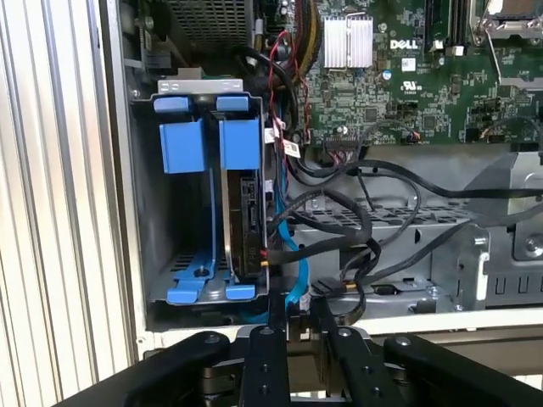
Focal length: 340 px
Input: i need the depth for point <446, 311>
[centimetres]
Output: 21 centimetres
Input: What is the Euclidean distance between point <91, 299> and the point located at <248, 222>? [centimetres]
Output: 24 centimetres
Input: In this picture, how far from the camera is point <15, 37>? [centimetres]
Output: 30 centimetres
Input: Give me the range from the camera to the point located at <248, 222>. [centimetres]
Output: 19 centimetres
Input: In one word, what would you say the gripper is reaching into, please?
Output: Computer
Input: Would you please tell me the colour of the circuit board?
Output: It is green.
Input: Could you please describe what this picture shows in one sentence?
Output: A black gripper reaches towards the inside of an open Dell computer, where a drive cage with blue plastic parts, a bundle of cables and a circuit board can be seen.
